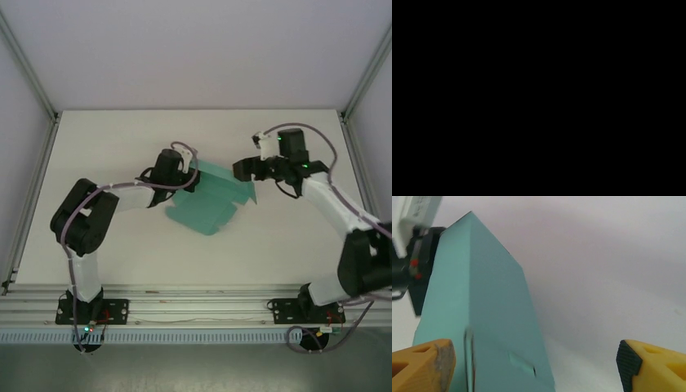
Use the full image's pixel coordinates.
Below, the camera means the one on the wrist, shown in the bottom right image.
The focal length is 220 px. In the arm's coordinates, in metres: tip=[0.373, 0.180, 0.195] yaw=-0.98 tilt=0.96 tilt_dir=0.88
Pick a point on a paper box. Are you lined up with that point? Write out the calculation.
Paper box: at (484, 304)
Where the gripper would land if lowered vertically: (595, 364)
Gap right in the image ≈ -0.054 m
Gap up in the image ≈ 0.036 m
Image right, in the arm's axes = (cos(yaw), sin(yaw)) = (cos(-0.98), sin(-0.98)) = (0.557, -0.830)
Image up, in the arm's axes = (-sin(yaw), cos(yaw)) = (0.830, 0.557)
Move = gap right · image right + gap up · image up = -0.054 · (0.557, -0.830) + 0.036 · (0.830, 0.557) = (0.000, 0.065) m
Goal = tip + move = (0.373, 0.180) + (0.000, 0.065) = (0.373, 0.245) m
Length of the move = √(0.000² + 0.065²) = 0.065 m
Lined up (within 0.02 m)? 0.065 ≥ 0.02, so no
